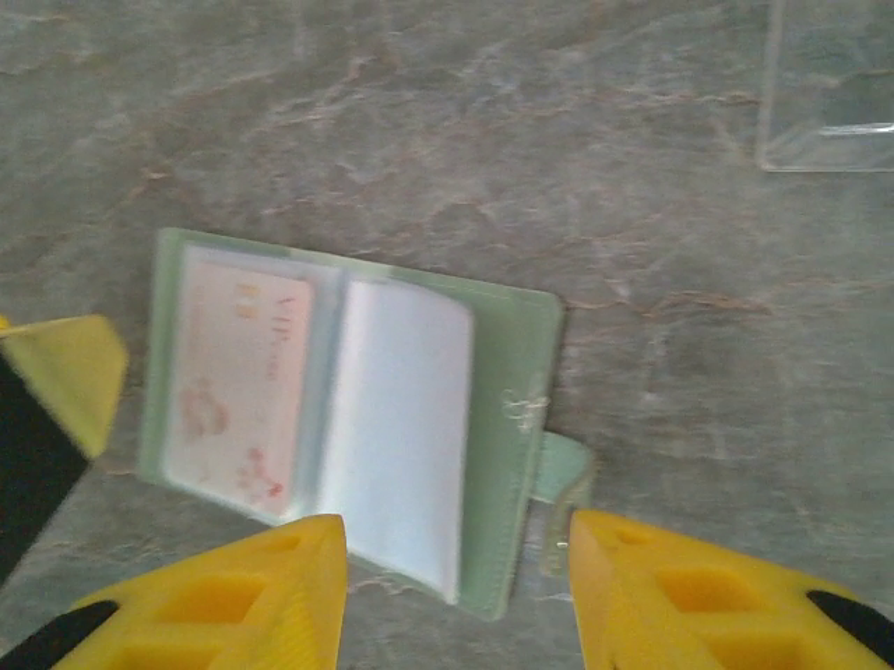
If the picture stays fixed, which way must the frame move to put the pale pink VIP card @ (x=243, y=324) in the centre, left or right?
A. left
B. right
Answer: A.
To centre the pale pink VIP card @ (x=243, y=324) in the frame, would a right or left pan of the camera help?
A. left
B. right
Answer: A.
